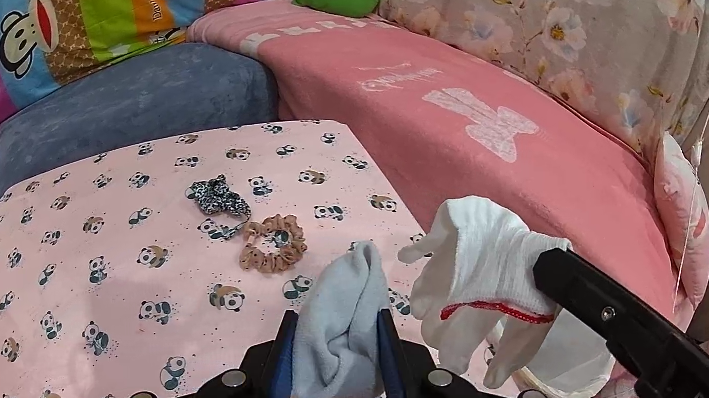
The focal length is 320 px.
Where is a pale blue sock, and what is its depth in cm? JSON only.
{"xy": [348, 313], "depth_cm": 10.5}
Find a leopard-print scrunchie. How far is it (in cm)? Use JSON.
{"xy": [217, 198], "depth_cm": 34.1}
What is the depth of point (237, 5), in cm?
82.9
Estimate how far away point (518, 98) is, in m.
0.694
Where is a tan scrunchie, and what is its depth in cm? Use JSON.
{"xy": [273, 246], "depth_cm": 33.6}
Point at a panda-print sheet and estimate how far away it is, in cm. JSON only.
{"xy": [76, 313], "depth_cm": 23.6}
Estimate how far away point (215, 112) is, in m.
0.651
